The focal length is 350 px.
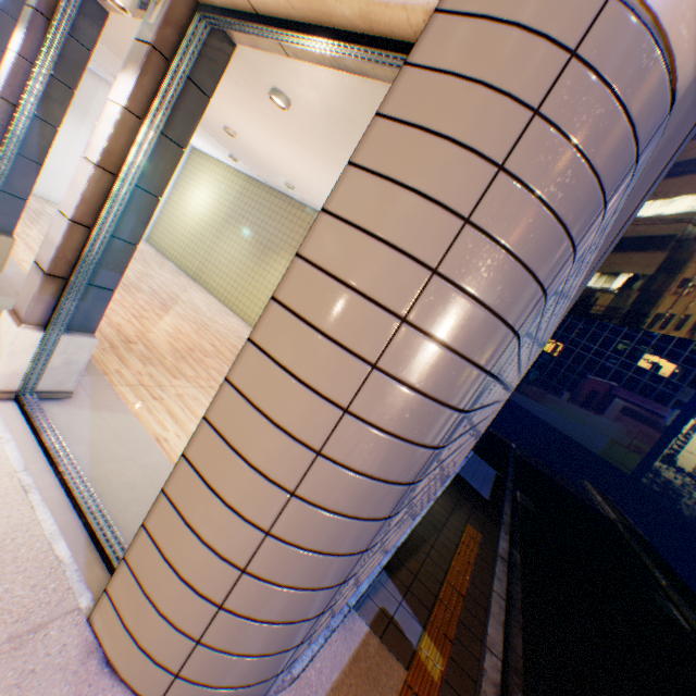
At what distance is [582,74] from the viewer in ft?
5.14

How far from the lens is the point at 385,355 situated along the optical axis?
1.77 meters

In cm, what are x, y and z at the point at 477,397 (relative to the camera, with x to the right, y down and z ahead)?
(83, 32, 223)

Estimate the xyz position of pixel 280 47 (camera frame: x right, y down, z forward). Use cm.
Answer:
(-59, -260, 300)

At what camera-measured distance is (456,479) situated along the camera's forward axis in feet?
31.0

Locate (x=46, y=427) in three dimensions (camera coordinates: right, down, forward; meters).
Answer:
(-2.99, 0.79, 3.45)

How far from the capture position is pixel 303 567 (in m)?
2.02

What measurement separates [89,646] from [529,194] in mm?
3697

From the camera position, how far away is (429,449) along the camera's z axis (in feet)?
6.86

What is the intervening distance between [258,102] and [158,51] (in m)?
2.21

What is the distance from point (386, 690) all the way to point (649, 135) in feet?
14.7

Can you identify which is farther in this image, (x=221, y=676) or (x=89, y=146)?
(x=89, y=146)

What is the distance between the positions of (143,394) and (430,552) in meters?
4.95

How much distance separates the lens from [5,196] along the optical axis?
4922 mm

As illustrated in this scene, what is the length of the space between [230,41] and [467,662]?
697 cm

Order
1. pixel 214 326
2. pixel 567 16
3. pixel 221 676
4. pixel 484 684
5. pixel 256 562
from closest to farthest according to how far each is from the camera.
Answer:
pixel 567 16, pixel 256 562, pixel 221 676, pixel 484 684, pixel 214 326

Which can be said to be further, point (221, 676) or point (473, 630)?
point (473, 630)

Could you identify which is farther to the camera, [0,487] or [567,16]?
[0,487]

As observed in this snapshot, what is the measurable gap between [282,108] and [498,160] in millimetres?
4030

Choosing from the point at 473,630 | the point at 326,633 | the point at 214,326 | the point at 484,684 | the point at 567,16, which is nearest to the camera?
the point at 567,16

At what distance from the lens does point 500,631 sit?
468 centimetres

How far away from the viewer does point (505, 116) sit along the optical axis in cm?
160

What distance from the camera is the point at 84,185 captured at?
3215 mm
